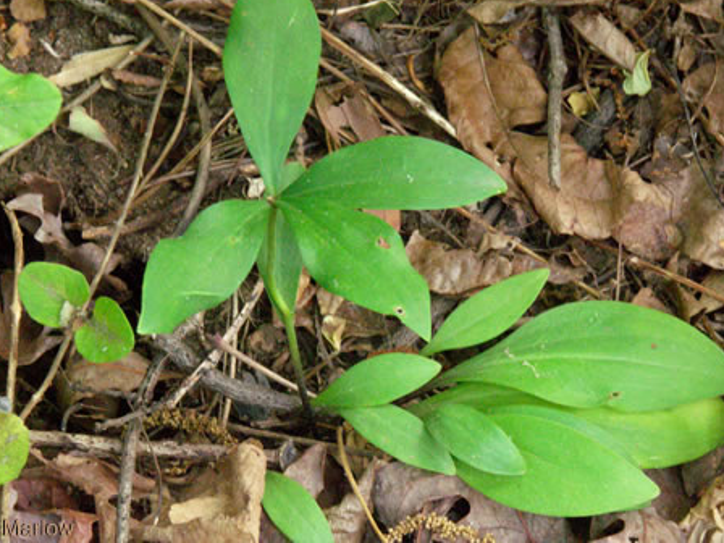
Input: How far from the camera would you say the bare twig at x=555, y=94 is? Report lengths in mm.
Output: 413 mm
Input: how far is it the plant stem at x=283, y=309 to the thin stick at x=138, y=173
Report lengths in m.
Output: 0.079 m
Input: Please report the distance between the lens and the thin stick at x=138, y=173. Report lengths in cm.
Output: 38.4 cm
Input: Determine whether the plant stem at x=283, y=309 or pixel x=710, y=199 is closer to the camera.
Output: The plant stem at x=283, y=309
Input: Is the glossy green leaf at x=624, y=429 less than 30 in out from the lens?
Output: Yes
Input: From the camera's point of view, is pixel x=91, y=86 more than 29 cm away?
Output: Yes
